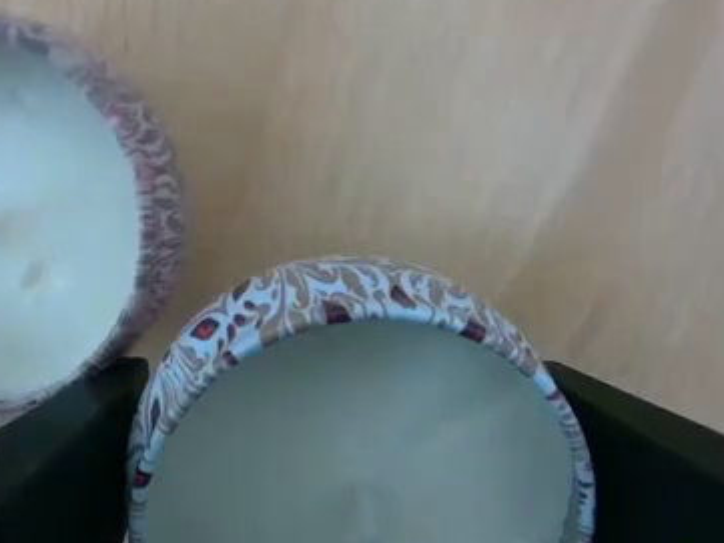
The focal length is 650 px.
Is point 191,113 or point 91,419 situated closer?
point 91,419

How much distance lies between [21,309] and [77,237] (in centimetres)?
1.6

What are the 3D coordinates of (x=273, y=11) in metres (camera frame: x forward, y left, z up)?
(0.124, 0.017, 0.050)

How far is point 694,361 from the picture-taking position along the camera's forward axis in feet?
0.470

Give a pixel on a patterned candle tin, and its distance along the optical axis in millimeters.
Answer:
(357, 449), 82 millimeters

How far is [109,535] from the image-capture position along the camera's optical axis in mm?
84

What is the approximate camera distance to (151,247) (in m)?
0.101

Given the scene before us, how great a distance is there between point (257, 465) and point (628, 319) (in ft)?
0.302

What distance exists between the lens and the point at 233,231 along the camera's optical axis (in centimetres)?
13.0

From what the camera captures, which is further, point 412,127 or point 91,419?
point 412,127

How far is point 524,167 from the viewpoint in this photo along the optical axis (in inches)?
5.27

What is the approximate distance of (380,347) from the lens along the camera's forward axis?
8.1 centimetres

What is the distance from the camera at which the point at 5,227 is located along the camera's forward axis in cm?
10.1

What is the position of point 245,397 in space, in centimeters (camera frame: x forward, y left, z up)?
(7.9, 1.4, -1.6)

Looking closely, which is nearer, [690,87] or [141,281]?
[141,281]

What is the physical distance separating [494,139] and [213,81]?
56 mm

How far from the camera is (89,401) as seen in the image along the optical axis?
83 millimetres

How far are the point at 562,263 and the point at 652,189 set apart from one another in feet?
0.075
